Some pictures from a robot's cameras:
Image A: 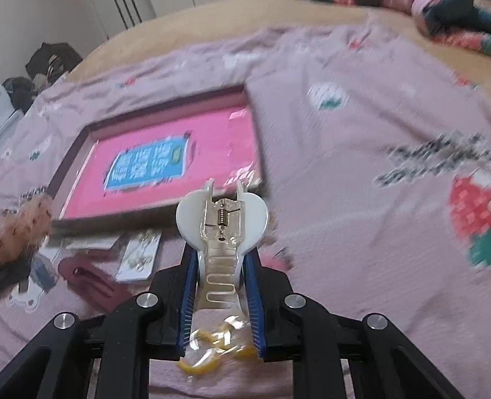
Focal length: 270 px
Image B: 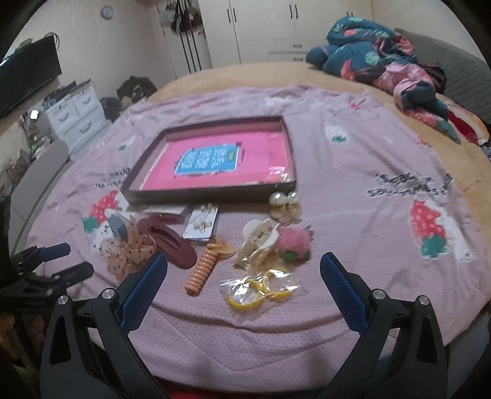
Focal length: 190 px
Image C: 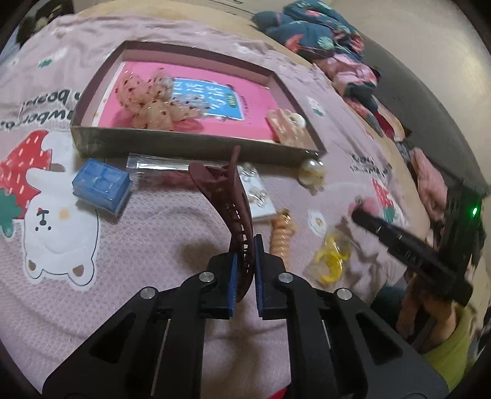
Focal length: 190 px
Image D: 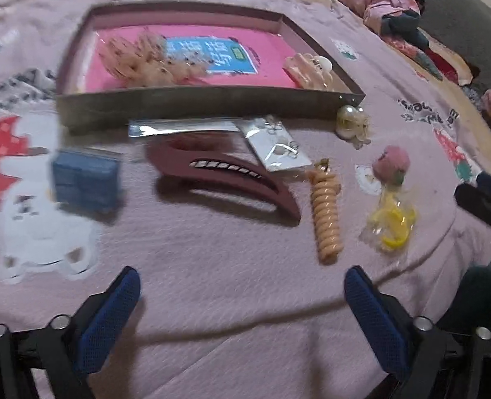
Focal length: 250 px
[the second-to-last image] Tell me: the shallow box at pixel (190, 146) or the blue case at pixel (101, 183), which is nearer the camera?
The blue case is nearer.

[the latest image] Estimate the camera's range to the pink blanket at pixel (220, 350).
The depth is 12.0 centimeters.

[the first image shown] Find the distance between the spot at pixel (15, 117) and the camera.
115.4 centimeters, roughly.

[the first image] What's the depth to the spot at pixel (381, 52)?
Approximately 45.2 centimeters.

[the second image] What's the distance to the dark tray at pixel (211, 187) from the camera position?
That's 26.1 centimeters.

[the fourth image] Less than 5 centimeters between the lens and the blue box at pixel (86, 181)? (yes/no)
No.

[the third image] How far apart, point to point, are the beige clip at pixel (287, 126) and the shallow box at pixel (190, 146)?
Looks like 14.8 centimeters.

